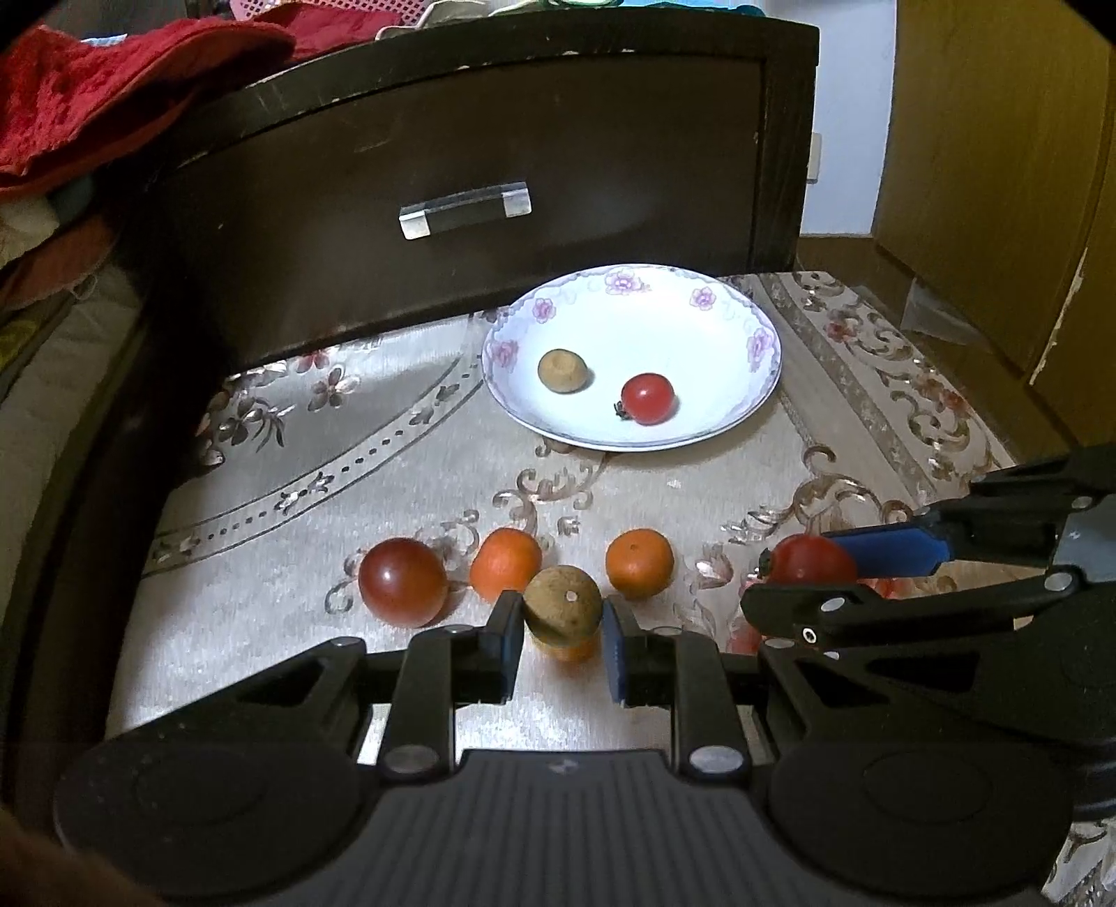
> Tell me the width of the small red tomato located at [649, 398] in the real world. Round it.
3 cm
> For the small red tomato located at [649, 398] and the dark red tomato located at [403, 581], whose distance to the camera is larger?
The small red tomato
> Seen from the camera, which is farther off, the small brown round fruit located at [562, 605] or the white flowered plate located at [733, 412]?
The white flowered plate
